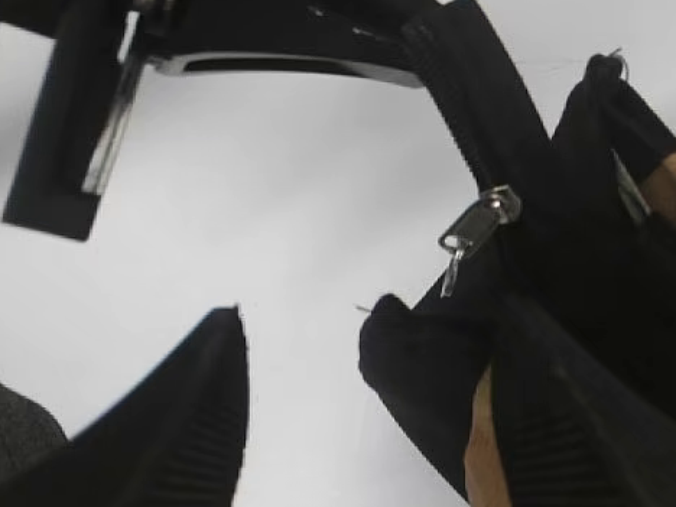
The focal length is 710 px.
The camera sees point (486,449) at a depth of 0.237 meters.
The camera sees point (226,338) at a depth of 0.105 meters.
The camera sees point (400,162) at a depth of 0.396 meters.
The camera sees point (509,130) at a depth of 0.160 meters.
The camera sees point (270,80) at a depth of 0.425 meters.
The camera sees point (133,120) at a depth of 0.442 meters.
